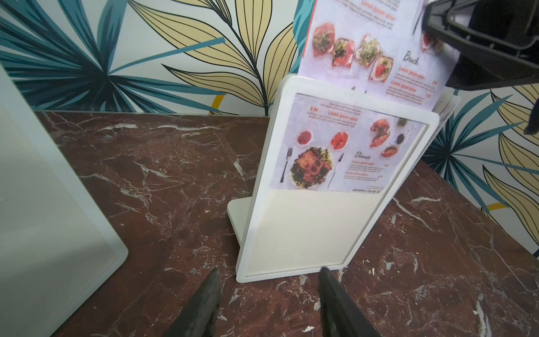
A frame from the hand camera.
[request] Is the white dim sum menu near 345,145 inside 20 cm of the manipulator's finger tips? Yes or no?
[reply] yes
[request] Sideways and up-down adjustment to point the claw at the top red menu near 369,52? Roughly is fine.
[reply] You point straight at the top red menu near 369,52 after moving 7 cm right and 10 cm up.
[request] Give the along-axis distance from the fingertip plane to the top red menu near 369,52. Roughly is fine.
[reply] The along-axis distance from the fingertips to the top red menu near 369,52 works out to 10 cm.
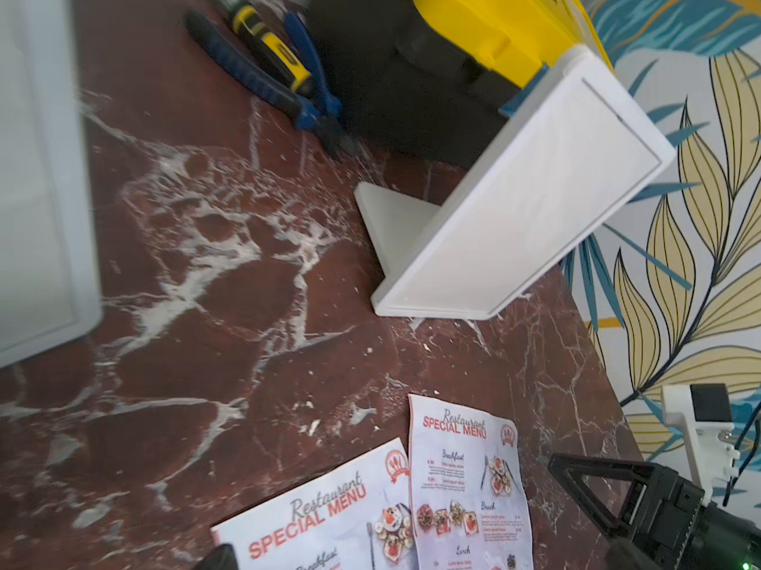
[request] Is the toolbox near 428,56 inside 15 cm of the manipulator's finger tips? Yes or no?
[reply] no
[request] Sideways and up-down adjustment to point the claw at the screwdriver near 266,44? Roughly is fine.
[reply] You point straight at the screwdriver near 266,44 after moving 13 cm left and 15 cm up.
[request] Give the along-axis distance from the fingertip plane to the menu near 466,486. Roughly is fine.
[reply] The along-axis distance from the fingertips to the menu near 466,486 works out to 19 cm.
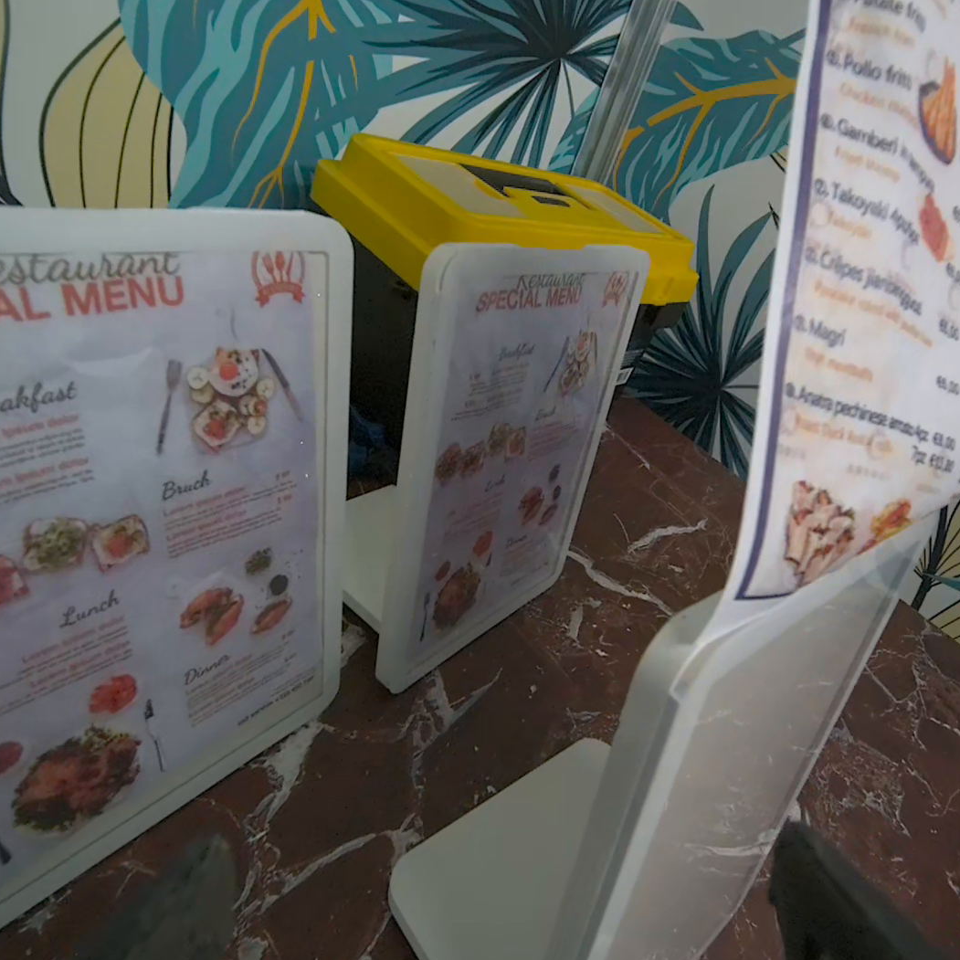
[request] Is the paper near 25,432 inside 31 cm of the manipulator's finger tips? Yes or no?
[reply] yes
